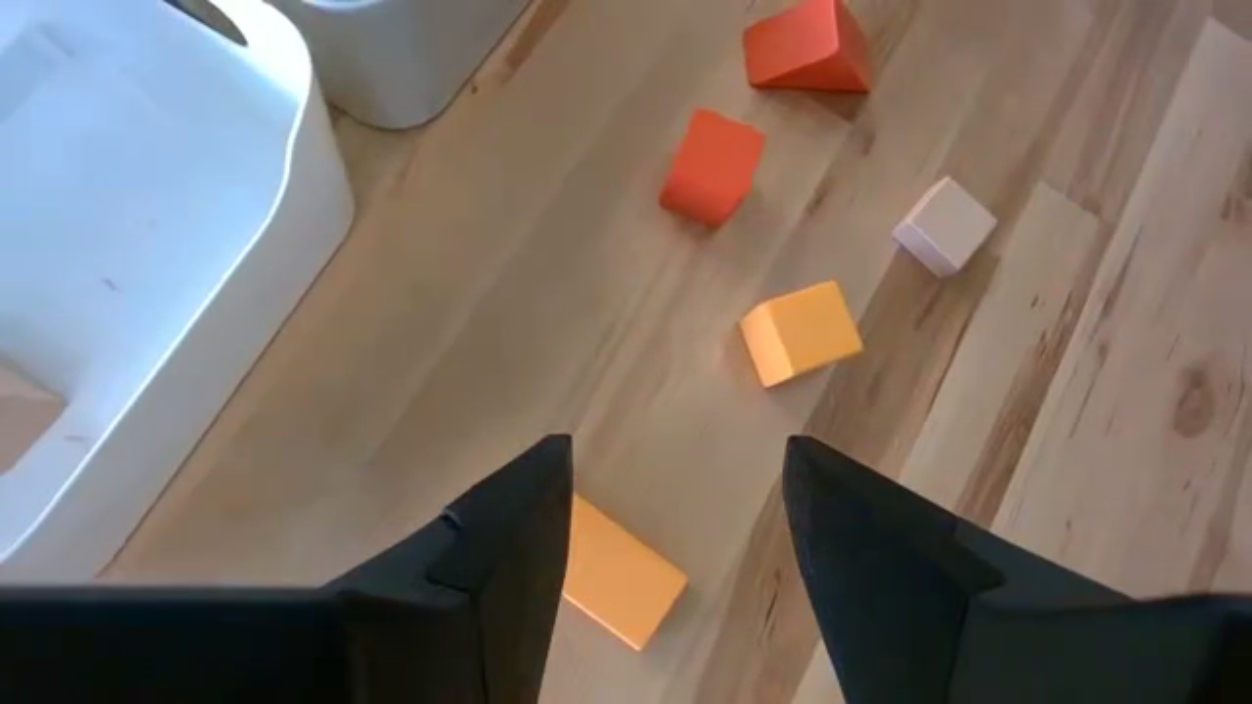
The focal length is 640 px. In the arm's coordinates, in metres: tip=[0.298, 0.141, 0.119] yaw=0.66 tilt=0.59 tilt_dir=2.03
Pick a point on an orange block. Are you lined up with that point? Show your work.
Orange block: at (617, 573)
Going straight down, the gripper lands at: (612, 488)
Offset right in the picture ~ 0.000 m
Offset up in the picture ~ -0.029 m
Picture right, in the arm's axes = (cos(yaw), sin(yaw)) = (cos(0.66), sin(0.66)) = (0.790, 0.613)
Picture up, in the arm's axes = (-sin(yaw), cos(yaw)) = (-0.613, 0.790)
Move = offset right * picture right + offset up * picture up = 0.000 * (0.790, 0.613) + (-0.029) * (-0.613, 0.790) = (0.018, -0.023) m
Target = tip + move = (0.298, 0.141) + (0.018, -0.023) = (0.316, 0.118) m
Distance to move = sqrt(0.018**2 + (-0.023)**2) = 0.029 m
Lined up (within 0.02 m)? 0.029 >= 0.02, so no
